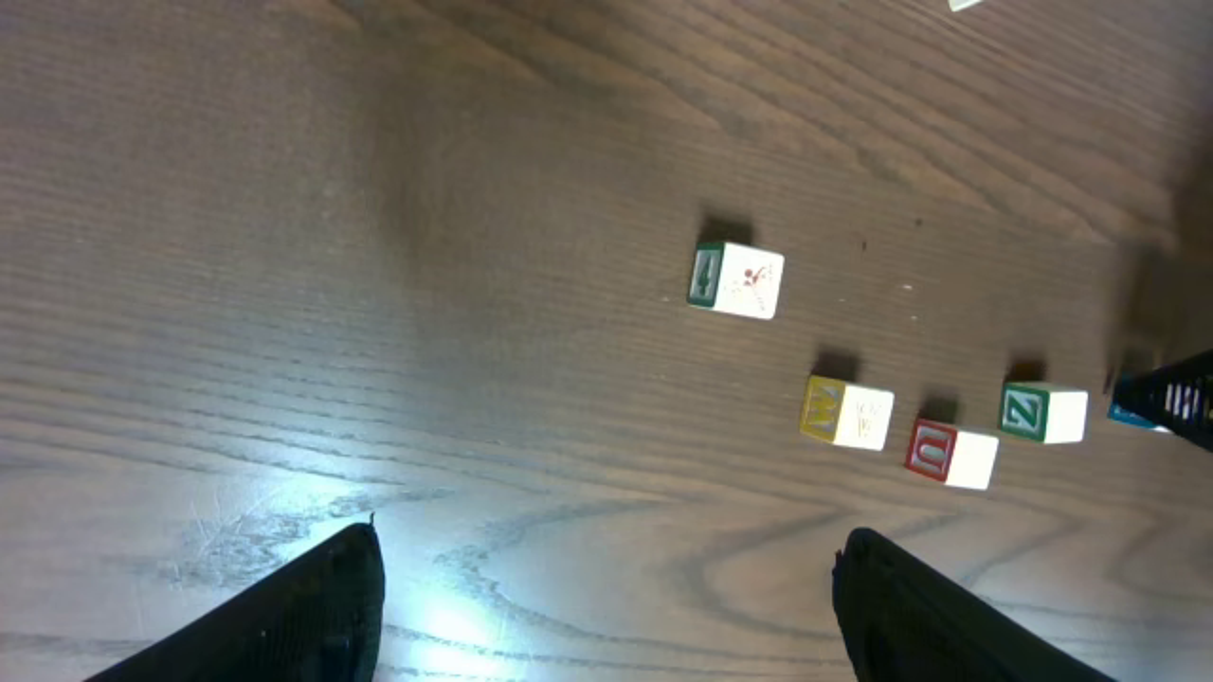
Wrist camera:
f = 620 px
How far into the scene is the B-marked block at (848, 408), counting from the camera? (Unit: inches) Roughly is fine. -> 12 in
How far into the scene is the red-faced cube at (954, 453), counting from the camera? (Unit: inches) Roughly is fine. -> 13 in
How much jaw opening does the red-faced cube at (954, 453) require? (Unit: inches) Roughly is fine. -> 1 in
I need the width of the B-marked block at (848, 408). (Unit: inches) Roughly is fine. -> 1 in
